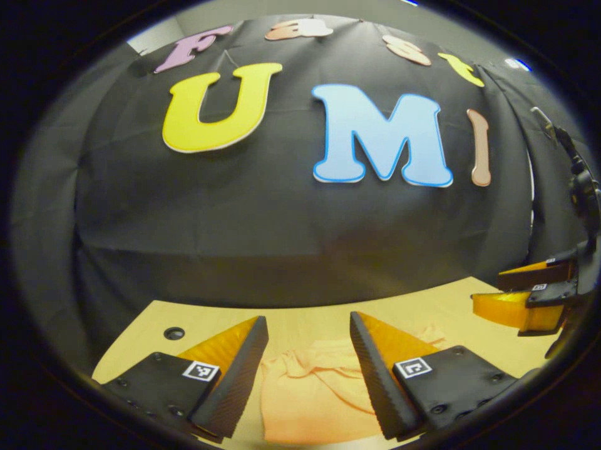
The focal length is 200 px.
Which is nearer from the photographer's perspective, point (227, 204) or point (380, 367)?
point (380, 367)

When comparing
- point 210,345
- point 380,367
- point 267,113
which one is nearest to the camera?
point 380,367

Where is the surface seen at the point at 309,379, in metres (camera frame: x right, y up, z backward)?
(0.013, -0.318, -0.261)

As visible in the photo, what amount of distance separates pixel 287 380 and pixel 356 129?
0.655m

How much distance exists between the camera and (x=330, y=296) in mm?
518

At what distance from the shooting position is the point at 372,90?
43.1 centimetres

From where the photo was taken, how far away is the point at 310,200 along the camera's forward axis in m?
0.478

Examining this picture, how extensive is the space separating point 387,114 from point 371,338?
586mm

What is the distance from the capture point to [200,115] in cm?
44.7

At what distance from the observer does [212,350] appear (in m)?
0.081

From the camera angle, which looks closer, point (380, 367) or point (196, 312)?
point (380, 367)

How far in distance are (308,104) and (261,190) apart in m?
0.292

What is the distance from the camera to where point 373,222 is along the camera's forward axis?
0.480 m

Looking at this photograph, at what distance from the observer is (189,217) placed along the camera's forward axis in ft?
1.551

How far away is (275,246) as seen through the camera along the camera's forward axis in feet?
1.601

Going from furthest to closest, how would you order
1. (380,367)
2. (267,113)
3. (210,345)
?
(267,113) → (210,345) → (380,367)

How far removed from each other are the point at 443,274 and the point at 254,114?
2.668ft

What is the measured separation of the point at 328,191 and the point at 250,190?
0.190 m

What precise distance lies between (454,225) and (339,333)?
497mm

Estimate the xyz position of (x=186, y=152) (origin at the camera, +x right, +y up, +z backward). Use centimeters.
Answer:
(-31.3, 22.7, -45.5)

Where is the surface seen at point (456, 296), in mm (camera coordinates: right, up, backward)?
(511, -264, -469)

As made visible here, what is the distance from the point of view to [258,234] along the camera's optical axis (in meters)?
0.484

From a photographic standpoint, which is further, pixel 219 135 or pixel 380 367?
pixel 219 135
